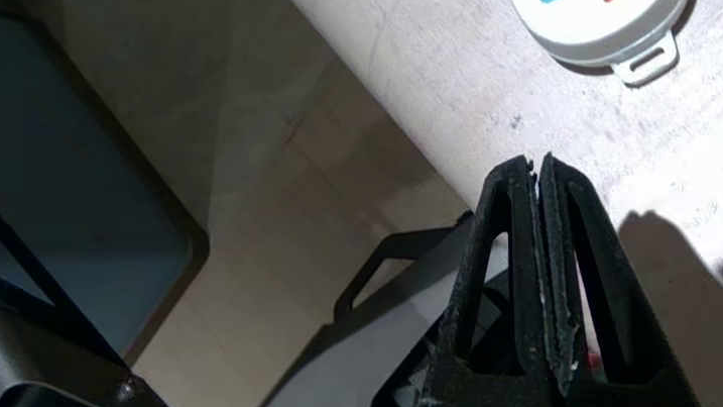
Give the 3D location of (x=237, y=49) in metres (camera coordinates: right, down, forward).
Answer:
(-0.240, -0.304, 1.346)

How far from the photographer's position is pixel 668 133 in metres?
0.182

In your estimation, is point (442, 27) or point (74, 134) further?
point (74, 134)

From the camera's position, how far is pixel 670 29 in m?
0.180

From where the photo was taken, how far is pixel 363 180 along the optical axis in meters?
1.147

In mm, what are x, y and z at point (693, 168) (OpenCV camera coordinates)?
(97, -10, 178)

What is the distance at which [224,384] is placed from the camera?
4.266 ft

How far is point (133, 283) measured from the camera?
1.310 m

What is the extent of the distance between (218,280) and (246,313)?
0.323 feet

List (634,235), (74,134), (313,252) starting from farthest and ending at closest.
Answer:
(74,134) → (313,252) → (634,235)

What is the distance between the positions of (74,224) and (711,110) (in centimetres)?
128.0

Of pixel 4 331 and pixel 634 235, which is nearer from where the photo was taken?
pixel 634 235

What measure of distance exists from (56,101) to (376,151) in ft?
2.512

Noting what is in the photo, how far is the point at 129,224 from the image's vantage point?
1.360 meters

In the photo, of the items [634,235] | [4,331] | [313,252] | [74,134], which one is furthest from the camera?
[74,134]

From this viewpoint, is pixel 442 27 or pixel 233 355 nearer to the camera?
pixel 442 27

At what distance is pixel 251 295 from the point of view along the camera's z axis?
4.191ft

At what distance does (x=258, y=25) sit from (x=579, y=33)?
1.207 metres

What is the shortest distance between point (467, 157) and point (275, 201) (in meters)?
1.063

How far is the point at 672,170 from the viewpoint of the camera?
0.181 meters

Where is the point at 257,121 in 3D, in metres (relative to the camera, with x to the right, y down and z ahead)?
(-0.195, -0.158, 1.305)

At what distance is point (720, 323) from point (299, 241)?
1068 mm

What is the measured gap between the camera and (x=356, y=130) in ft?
3.819
